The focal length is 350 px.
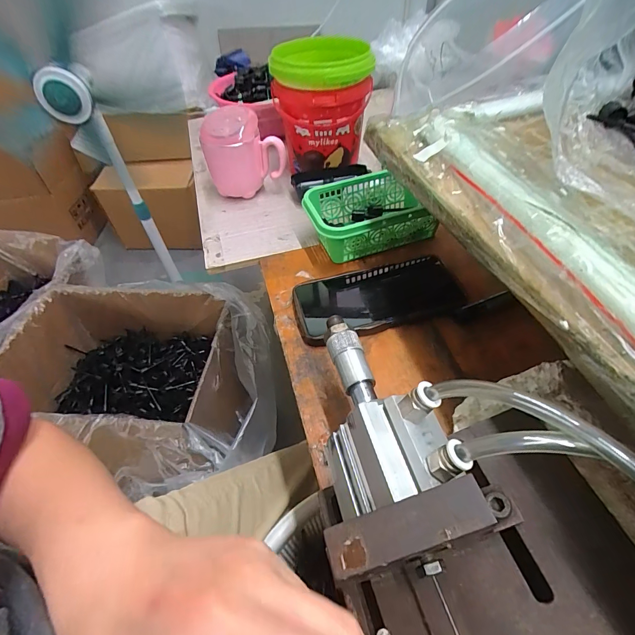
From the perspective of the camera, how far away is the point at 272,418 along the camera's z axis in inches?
25.22

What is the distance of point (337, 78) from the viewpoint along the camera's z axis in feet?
1.364

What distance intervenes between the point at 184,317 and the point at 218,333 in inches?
7.58

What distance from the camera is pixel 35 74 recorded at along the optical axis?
74.3 cm

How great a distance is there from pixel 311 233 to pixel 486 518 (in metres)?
0.370

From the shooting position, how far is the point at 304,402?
29.8 cm

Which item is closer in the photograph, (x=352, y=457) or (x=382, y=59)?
(x=352, y=457)

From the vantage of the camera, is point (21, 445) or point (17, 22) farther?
point (17, 22)

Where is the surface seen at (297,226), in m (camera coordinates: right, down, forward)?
(-0.027, -0.121, 0.462)

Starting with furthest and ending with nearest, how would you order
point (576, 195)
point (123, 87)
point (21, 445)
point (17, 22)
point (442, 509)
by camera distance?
1. point (123, 87)
2. point (17, 22)
3. point (21, 445)
4. point (576, 195)
5. point (442, 509)

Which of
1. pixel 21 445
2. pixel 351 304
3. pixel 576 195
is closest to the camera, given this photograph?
pixel 576 195

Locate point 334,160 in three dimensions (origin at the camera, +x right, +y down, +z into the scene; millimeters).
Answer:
(24, -225, 502)

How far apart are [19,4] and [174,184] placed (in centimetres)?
74.0

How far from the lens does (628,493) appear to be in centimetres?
19.2

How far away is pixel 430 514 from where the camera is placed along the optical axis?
5.76 inches

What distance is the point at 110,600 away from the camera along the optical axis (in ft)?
0.445

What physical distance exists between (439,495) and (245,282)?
52.33 inches

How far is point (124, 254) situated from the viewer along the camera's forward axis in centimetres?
159.7

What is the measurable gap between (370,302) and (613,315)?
0.970 feet

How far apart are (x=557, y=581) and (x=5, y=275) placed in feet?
4.829

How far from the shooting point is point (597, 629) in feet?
0.523

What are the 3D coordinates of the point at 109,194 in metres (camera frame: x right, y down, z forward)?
(-0.876, -0.519, 1.480)

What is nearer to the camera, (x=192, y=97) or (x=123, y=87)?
(x=192, y=97)
